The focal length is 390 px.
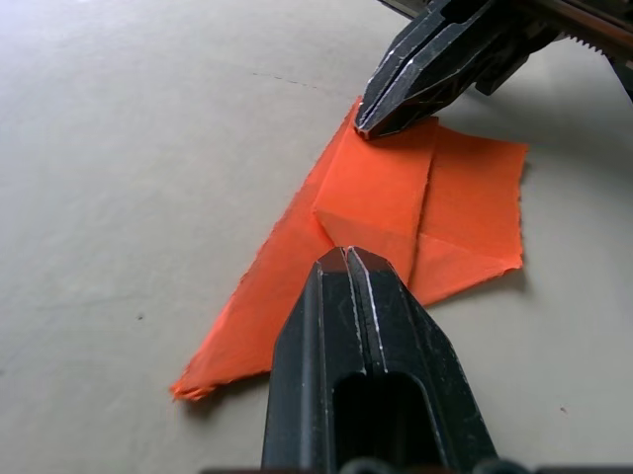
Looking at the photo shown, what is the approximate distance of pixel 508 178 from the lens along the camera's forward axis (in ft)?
0.475

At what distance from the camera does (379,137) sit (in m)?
0.149

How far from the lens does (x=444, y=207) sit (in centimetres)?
12.9

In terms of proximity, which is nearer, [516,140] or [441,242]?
[441,242]

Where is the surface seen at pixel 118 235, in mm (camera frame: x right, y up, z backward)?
(-54, 0, -105)

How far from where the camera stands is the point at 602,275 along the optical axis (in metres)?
0.128

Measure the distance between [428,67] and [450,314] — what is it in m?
0.087

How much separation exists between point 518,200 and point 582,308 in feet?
0.142

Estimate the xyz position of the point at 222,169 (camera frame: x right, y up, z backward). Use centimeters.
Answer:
(-3.1, 2.2, -12.8)

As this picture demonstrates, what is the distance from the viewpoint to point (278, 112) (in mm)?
153

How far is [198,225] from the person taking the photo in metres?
0.112

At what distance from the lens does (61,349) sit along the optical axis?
84 millimetres

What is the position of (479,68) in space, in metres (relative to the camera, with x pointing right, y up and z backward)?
(0.062, 0.065, -0.149)

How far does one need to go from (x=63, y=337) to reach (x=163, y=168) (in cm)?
5.9

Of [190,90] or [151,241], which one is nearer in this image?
[151,241]

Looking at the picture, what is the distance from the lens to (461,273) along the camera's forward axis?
0.113m

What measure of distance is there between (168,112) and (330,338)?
11.7cm

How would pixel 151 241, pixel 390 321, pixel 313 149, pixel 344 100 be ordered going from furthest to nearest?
pixel 344 100 → pixel 313 149 → pixel 151 241 → pixel 390 321

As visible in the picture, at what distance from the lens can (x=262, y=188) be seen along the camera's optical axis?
0.410ft

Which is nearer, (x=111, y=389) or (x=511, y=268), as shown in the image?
(x=111, y=389)

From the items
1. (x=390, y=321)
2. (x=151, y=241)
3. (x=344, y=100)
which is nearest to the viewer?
(x=390, y=321)

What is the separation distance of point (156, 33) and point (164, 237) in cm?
12.6
